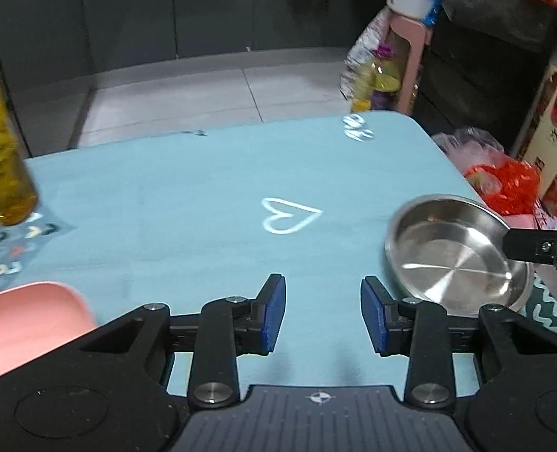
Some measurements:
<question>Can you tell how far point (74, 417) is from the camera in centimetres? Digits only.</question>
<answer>5.2</answer>
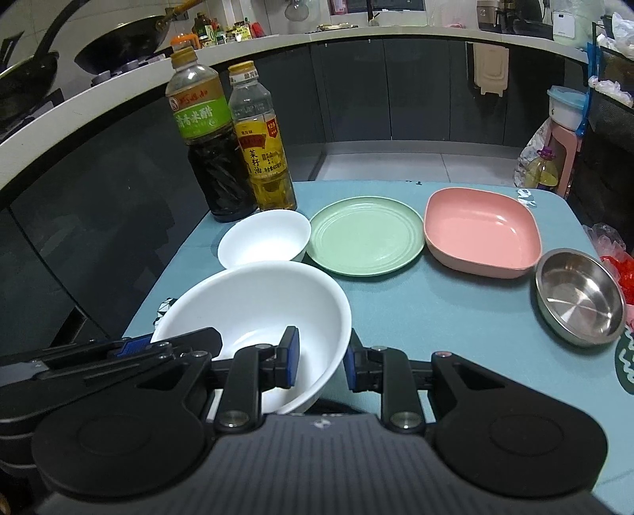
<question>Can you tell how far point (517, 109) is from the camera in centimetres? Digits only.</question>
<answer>121.8</answer>
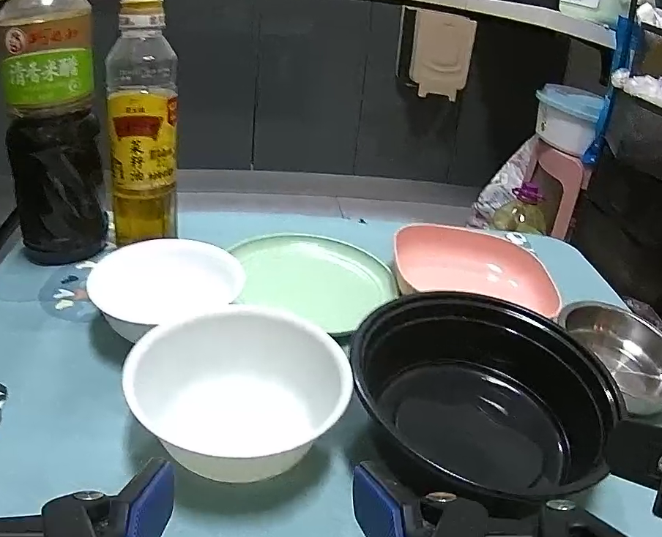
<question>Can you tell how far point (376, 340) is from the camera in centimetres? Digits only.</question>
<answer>33.3</answer>
